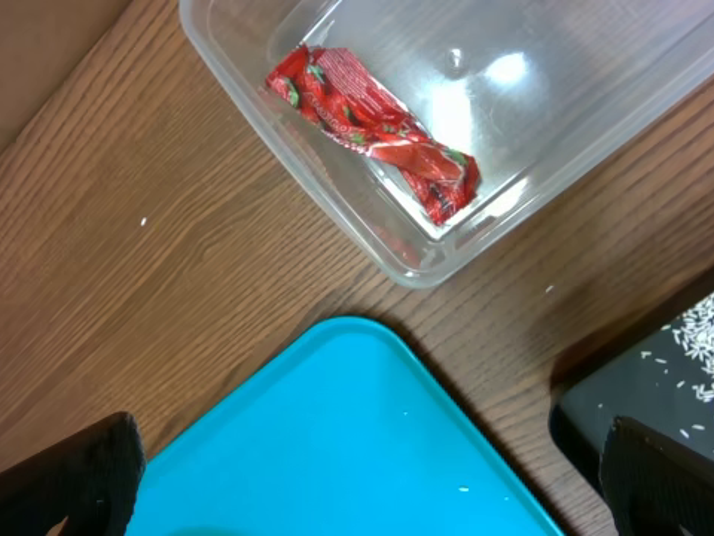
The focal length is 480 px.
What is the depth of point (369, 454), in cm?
34.9
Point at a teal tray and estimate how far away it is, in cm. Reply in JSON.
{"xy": [338, 448], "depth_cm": 35.4}
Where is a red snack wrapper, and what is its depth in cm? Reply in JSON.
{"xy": [322, 81], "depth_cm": 27.3}
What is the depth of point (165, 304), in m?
0.374
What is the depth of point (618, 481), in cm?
9.0
